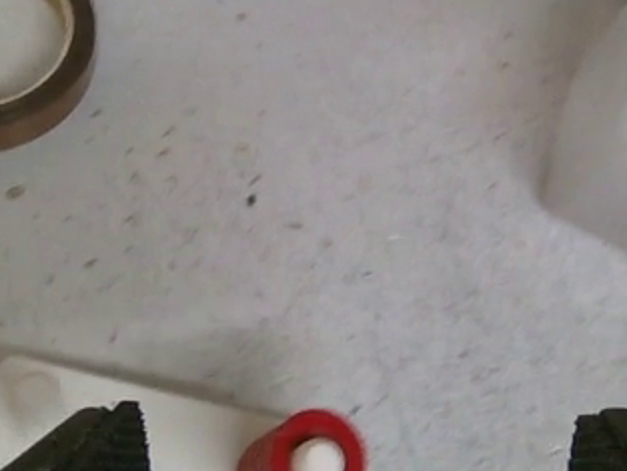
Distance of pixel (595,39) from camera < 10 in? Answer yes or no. no
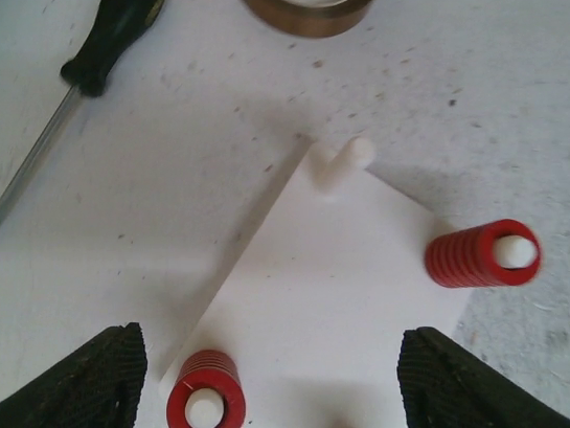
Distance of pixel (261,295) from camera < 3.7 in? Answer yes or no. no
